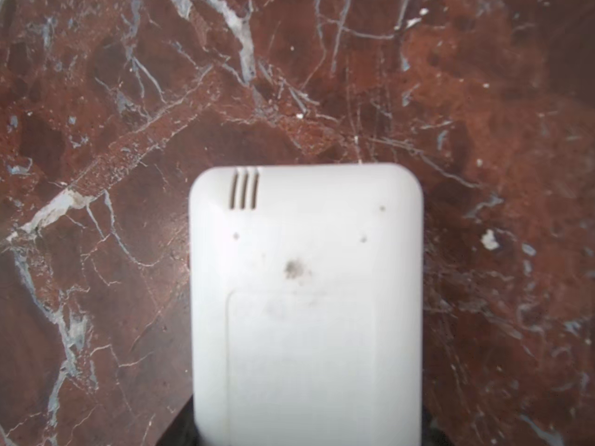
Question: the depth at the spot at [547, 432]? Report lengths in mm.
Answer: Approximately 105 millimeters.

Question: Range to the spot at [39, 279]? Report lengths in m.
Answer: Approximately 0.157 meters.

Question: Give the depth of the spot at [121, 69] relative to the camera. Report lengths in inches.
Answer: Approximately 6.1 inches.

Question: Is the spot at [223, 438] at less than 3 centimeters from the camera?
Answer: No.

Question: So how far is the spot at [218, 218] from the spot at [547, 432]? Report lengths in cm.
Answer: Approximately 12.8 centimeters.

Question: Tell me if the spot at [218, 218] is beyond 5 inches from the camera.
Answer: No.

